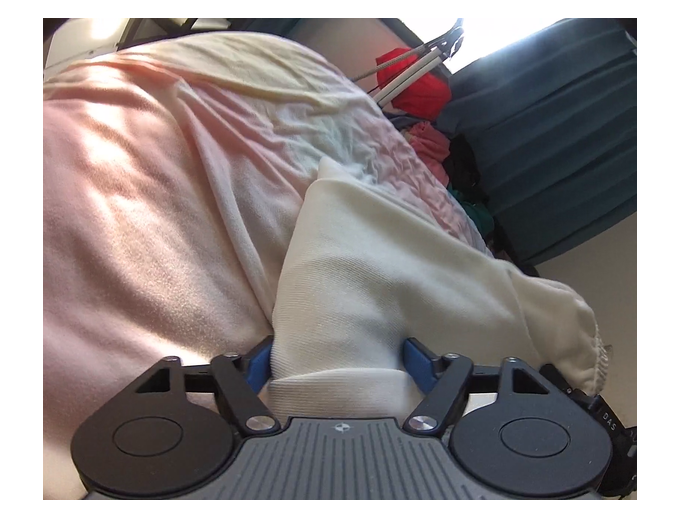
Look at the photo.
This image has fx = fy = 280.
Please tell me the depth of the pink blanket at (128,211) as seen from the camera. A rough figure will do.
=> 12 cm
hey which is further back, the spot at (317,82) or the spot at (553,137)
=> The spot at (553,137)
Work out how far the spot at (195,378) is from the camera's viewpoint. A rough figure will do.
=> 8 cm
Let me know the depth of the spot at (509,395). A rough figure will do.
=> 6 cm
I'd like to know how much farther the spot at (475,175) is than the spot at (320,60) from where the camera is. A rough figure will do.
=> 92 cm
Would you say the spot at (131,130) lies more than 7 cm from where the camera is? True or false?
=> True
